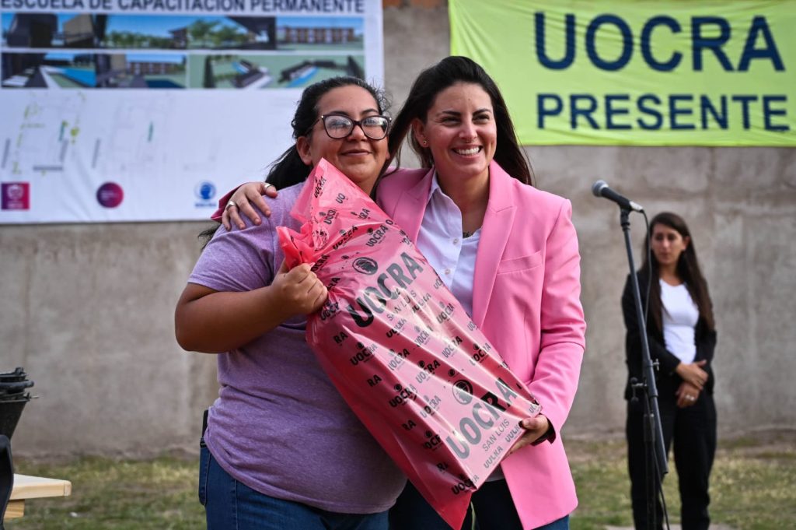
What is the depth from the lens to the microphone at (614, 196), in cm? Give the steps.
Edges: (592, 186), (644, 210)
Physical size across the line of sight ≈ 24.2 cm
Size in pixels = sqrt((644 - 592)^2 + (210 - 186)^2) = 57 px
Focal length ≈ 920 px
Depth = focal length * physical size / size in pixels = 920 * 24.2 / 57 = 390.6 cm
